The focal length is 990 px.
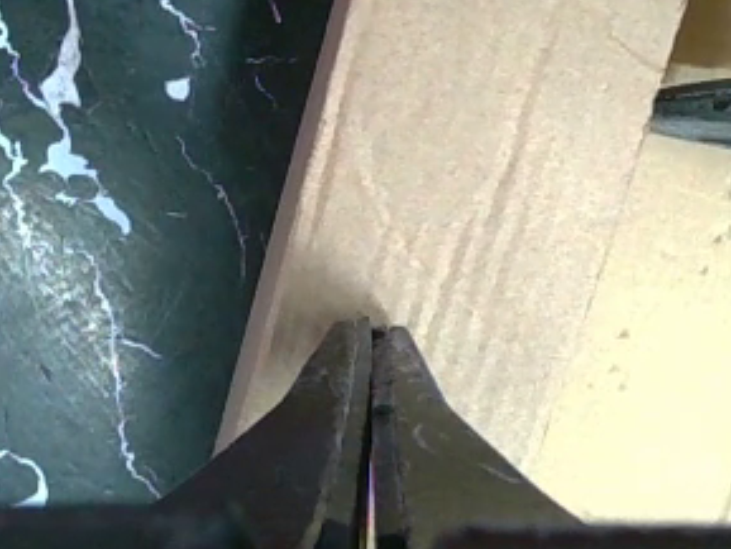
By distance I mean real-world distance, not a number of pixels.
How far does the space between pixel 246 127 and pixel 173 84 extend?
19mm

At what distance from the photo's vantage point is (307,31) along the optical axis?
228mm

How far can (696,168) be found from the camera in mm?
247

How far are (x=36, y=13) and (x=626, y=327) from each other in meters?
0.162

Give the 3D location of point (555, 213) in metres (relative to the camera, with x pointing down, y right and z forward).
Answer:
(-0.009, 0.029, 0.150)

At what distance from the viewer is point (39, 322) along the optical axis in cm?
23.5

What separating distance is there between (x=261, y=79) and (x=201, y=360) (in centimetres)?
7.0

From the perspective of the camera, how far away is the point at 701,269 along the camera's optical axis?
25.4 cm

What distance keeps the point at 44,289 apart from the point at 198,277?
36 mm

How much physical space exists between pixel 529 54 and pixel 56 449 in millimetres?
159

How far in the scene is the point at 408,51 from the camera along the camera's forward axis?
0.142m

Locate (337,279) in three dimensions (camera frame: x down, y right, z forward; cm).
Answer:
(0.1, -0.4, 14.9)

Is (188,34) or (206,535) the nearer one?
(206,535)

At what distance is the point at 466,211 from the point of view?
0.148 metres

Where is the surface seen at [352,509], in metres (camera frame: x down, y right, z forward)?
(0.019, -0.001, 0.083)

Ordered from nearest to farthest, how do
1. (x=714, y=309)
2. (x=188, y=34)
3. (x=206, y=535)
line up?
1. (x=206, y=535)
2. (x=188, y=34)
3. (x=714, y=309)

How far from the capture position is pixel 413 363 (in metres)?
0.124

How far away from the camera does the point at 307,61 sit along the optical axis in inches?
9.02

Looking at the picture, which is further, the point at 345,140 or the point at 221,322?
the point at 221,322

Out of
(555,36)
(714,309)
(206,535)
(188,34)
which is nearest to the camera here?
(206,535)

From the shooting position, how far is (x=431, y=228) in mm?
148

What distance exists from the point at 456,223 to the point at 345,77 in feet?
0.090
